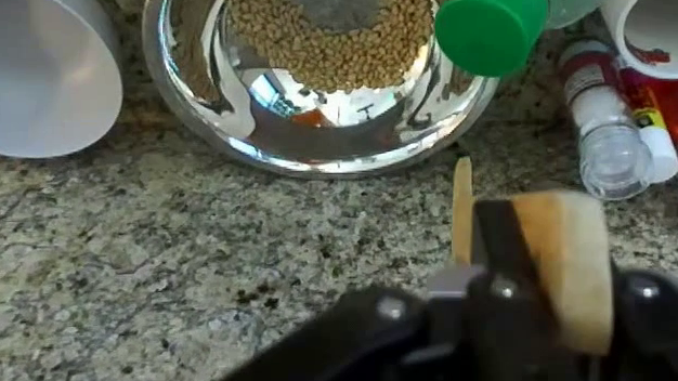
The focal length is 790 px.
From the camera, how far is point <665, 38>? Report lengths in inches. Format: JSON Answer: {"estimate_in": 20.5}
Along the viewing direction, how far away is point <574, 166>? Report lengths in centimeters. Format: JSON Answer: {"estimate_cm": 64.7}
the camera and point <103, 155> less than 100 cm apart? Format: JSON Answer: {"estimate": true}
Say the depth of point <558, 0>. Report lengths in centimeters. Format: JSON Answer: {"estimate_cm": 34.1}
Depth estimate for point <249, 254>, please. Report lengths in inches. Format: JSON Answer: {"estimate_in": 23.3}
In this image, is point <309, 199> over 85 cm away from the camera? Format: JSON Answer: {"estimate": false}
